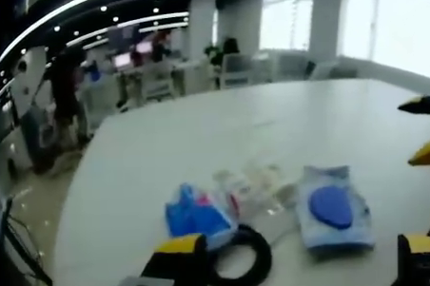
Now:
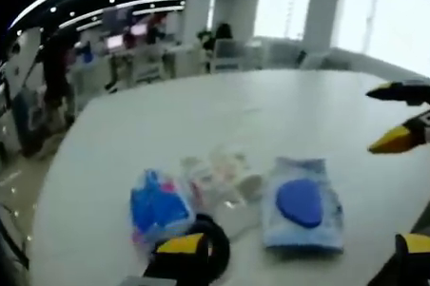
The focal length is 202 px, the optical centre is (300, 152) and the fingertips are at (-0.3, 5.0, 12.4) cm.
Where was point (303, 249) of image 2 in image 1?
[339, 248]
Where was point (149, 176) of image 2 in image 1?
[185, 190]
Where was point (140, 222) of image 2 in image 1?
[179, 235]
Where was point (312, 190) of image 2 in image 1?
[341, 195]
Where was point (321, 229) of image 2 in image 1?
[352, 229]
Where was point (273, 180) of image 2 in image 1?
[303, 187]
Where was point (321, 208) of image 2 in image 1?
[350, 211]
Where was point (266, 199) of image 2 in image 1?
[300, 205]
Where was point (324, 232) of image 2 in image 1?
[356, 231]
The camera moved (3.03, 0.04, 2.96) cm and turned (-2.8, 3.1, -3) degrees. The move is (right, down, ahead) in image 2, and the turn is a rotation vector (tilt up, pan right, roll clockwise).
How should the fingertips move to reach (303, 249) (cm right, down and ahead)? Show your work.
Same point in image 1: (339, 248)
Lens distortion: too large to triangulate
Depth by eye ≈ 25.9 cm
Right of the camera ≈ 0.5 cm
Down from the camera ≈ 13.6 cm
Offset = (right, down, depth) − fingertips = (0.5, 13.6, 25.9) − (-0.3, 5.0, 12.4) = (0.8, 8.6, 13.5) cm
If I closed now, would that point be between the fingertips? no
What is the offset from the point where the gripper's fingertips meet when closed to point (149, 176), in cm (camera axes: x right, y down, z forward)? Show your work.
Same point in image 1: (185, 190)
Lens distortion: too large to triangulate
Depth by eye ≈ 25.2 cm
Right of the camera ≈ -23.7 cm
Down from the camera ≈ 3.8 cm
Offset = (right, down, depth) − fingertips = (-23.7, 3.8, 25.2) − (-0.3, 5.0, 12.4) = (-23.4, -1.2, 12.8) cm
If I closed now, would that point be between the fingertips? no
